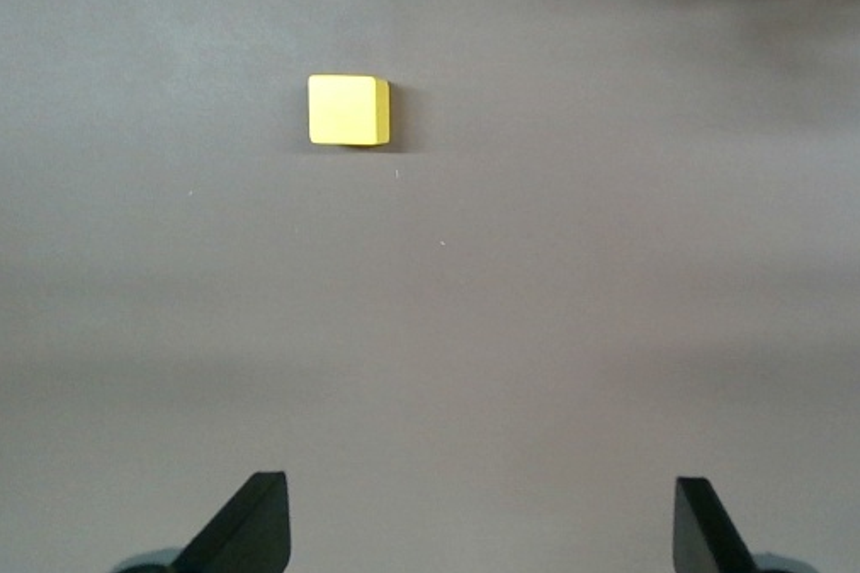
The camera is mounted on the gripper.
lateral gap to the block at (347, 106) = left 11.8cm
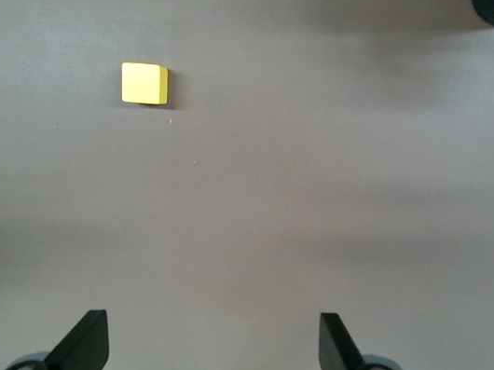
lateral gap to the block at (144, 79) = left 11.0cm
